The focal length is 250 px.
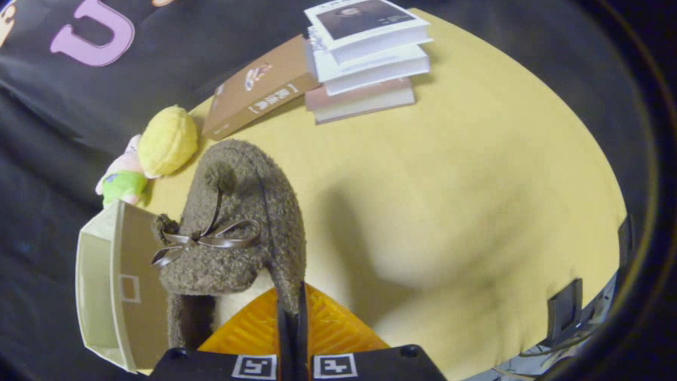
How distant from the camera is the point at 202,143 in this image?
488 millimetres

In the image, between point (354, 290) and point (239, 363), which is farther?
point (354, 290)

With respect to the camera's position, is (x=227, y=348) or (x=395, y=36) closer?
(x=227, y=348)

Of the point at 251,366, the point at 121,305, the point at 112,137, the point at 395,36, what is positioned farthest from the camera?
the point at 112,137

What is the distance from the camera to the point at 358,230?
1.003 ft

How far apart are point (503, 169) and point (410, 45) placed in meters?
0.241

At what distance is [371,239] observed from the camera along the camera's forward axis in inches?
11.68

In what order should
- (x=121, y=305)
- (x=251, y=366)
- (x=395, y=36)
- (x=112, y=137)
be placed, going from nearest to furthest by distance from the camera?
(x=251, y=366)
(x=121, y=305)
(x=395, y=36)
(x=112, y=137)

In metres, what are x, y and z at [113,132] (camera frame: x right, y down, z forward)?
(-0.868, -0.275, 0.653)

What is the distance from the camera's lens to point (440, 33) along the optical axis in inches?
15.70

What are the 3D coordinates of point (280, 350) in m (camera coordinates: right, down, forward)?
(-0.019, 0.071, 0.076)

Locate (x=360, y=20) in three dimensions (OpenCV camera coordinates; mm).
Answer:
(54, -328, 326)

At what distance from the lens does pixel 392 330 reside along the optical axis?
9.70 inches

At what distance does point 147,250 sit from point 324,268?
0.784ft

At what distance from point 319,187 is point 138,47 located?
0.762 meters

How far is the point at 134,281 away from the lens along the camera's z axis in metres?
0.206

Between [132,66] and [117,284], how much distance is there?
781mm

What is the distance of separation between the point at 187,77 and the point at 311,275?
0.787m

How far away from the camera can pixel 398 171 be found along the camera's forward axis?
0.319 meters

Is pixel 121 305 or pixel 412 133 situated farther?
pixel 412 133

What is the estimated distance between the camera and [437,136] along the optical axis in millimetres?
319

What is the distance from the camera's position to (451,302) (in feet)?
0.787

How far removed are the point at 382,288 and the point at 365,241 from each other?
69 mm
